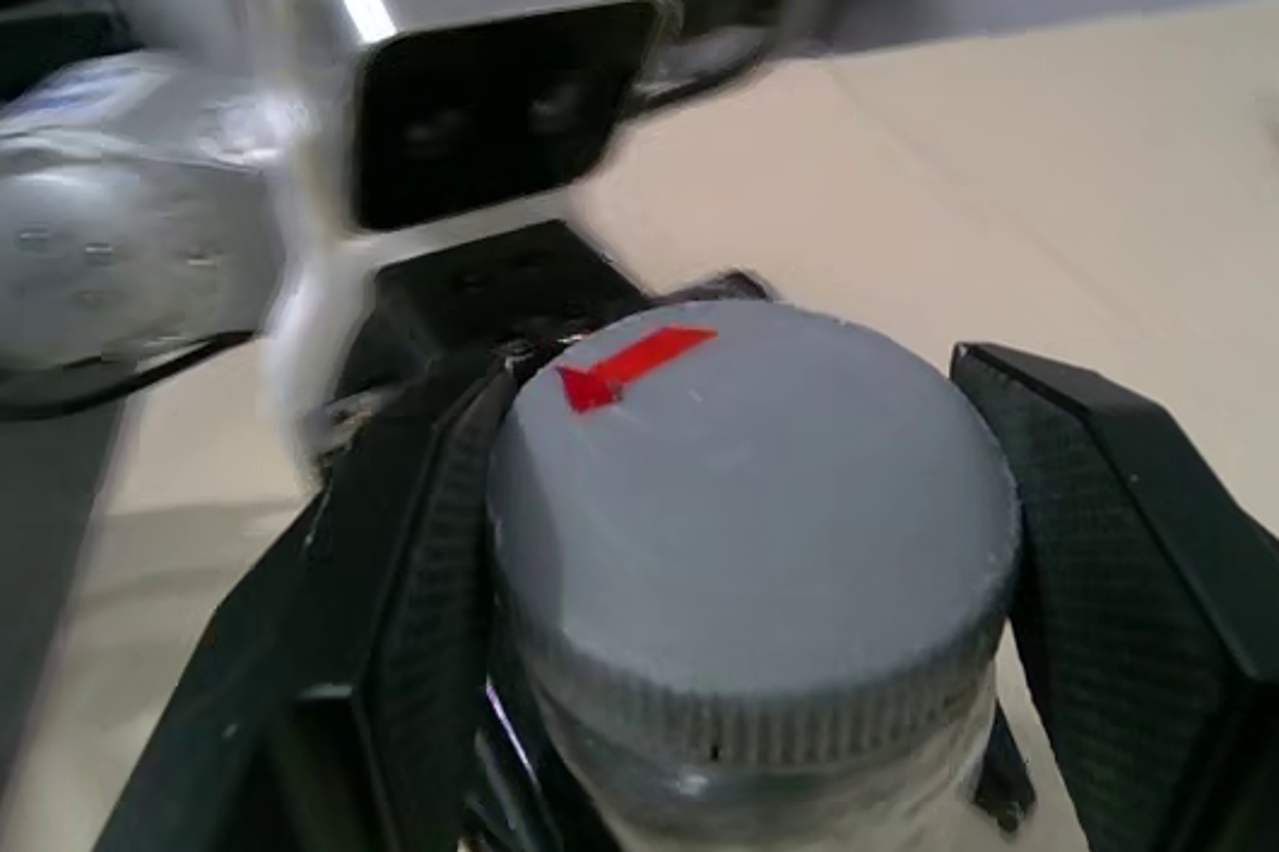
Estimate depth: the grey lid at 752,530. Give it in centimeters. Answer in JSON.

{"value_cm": 7.6}

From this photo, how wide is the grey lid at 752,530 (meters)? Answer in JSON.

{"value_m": 0.043}

